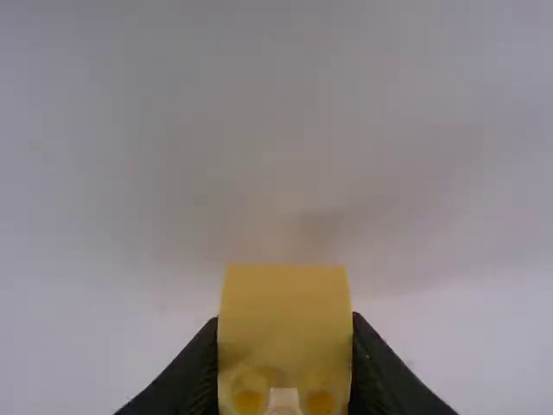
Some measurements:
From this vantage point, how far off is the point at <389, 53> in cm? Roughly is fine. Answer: About 8 cm.
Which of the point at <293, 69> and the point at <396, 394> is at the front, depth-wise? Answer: Pretty sure it's the point at <396, 394>.
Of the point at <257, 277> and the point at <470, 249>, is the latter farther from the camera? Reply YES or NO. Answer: YES
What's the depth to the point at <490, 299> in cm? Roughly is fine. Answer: I'd say 15 cm.
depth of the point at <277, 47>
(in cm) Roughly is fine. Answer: Somewhere near 8 cm.
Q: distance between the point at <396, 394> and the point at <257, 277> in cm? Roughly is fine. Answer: It's about 4 cm.
